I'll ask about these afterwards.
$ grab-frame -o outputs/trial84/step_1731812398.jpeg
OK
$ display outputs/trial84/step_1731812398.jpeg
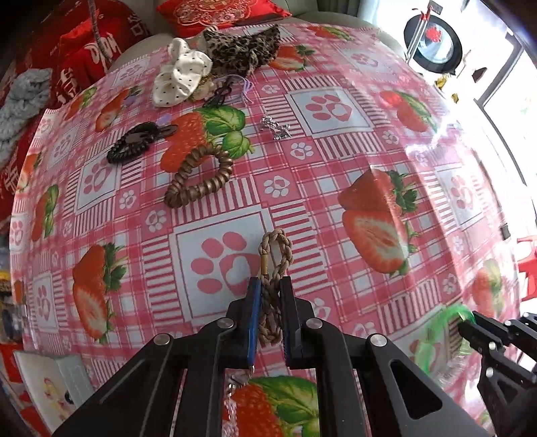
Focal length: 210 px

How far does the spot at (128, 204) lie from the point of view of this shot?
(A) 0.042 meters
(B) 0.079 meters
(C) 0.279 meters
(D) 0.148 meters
(D) 0.148 meters
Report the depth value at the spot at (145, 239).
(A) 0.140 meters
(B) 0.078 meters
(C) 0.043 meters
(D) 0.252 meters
(A) 0.140 meters
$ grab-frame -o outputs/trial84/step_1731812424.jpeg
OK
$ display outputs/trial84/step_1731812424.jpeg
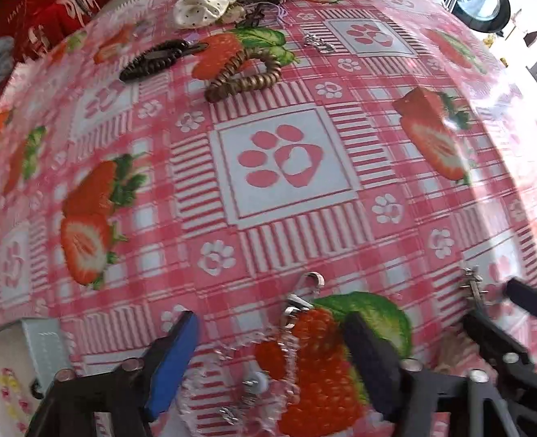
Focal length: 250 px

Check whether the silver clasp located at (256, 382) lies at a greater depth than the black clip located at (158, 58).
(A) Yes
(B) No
(B) No
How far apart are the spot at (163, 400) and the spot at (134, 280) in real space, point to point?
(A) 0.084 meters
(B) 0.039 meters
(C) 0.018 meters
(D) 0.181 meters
(A) 0.084 meters
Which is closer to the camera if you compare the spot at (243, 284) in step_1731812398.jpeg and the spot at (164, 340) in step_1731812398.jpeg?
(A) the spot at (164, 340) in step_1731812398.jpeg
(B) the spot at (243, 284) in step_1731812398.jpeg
(A) the spot at (164, 340) in step_1731812398.jpeg
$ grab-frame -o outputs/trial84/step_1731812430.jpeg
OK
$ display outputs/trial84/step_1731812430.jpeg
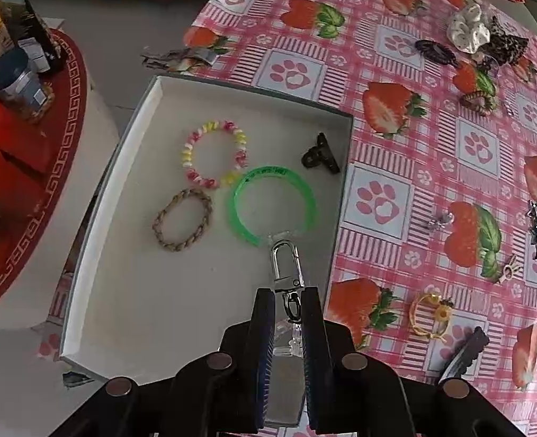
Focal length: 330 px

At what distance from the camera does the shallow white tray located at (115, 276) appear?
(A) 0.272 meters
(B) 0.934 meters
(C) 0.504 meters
(A) 0.272 meters
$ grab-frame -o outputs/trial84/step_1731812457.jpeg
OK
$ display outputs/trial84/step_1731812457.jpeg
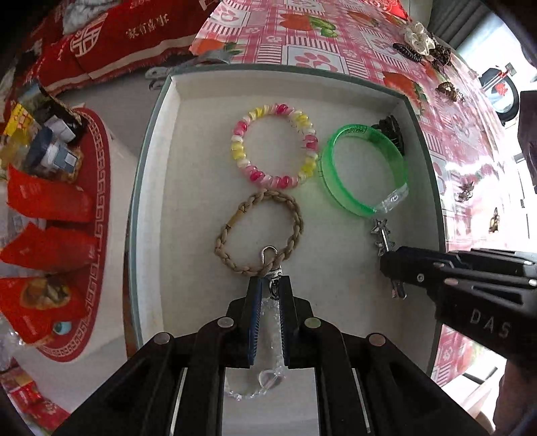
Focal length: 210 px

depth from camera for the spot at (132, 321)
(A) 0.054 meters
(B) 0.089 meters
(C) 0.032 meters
(B) 0.089 meters
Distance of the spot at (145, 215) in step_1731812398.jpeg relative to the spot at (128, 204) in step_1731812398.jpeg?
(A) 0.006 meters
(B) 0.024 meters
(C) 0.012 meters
(B) 0.024 meters
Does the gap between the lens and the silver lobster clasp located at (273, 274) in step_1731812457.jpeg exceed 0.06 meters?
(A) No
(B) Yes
(B) Yes
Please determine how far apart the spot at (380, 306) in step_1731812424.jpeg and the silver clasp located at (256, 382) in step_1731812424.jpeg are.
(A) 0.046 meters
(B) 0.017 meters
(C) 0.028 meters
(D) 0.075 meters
(D) 0.075 meters
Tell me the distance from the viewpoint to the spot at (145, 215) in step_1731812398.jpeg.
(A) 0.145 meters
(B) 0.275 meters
(A) 0.145 meters
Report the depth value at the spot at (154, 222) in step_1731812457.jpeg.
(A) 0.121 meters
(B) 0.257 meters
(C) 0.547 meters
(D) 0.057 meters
(A) 0.121 meters
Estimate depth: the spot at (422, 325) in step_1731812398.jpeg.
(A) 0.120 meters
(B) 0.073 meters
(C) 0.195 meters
(A) 0.120 meters
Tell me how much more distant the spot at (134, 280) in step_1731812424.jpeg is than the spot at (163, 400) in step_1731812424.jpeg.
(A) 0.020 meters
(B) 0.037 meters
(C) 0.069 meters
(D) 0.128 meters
(C) 0.069 meters
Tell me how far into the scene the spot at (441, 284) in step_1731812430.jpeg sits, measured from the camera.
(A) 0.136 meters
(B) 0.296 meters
(B) 0.296 meters
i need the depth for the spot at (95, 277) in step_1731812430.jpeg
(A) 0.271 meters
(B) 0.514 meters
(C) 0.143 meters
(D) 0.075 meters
(A) 0.271 meters
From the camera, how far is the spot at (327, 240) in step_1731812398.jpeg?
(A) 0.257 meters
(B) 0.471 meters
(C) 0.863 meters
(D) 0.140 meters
(D) 0.140 meters
